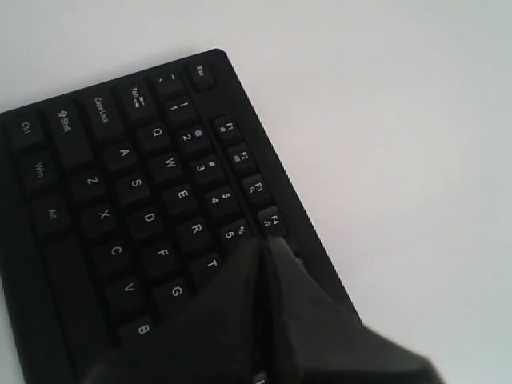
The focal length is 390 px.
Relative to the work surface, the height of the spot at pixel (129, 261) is 0.020 meters.
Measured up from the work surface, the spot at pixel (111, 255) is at 0.020 meters.
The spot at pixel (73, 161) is 0.019 meters above the work surface.
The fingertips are 0.091 meters off the work surface.
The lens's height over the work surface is 0.214 meters.
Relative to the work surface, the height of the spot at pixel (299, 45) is 0.000 meters.
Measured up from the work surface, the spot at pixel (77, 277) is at 0.019 meters.
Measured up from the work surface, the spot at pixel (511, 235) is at 0.000 meters.
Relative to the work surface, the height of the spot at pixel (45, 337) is 0.015 meters.
